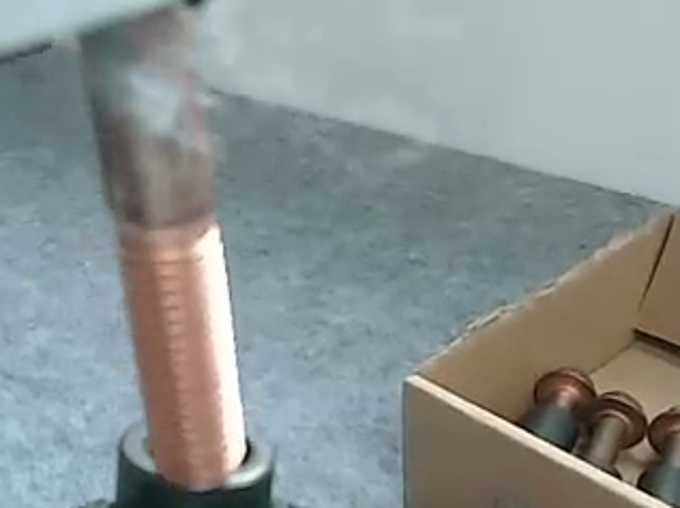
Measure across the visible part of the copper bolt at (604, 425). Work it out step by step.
True size ≈ 1.7 cm
Opposite edges: (587, 415), (634, 444)
Size in pixels = √((634 - 587)² + (444 - 415)²) = 55 px
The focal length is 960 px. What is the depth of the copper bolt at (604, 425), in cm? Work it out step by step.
Distance = focal length × true size / size in pixels = 960 × 1.7 / 55 = 29.7 cm
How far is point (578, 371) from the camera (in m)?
0.331
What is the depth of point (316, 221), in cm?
48.4
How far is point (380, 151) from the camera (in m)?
0.552
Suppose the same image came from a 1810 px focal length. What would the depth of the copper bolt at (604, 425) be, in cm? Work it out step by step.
Distance = focal length × true size / size in pixels = 1810 × 1.7 / 55 = 55.9 cm
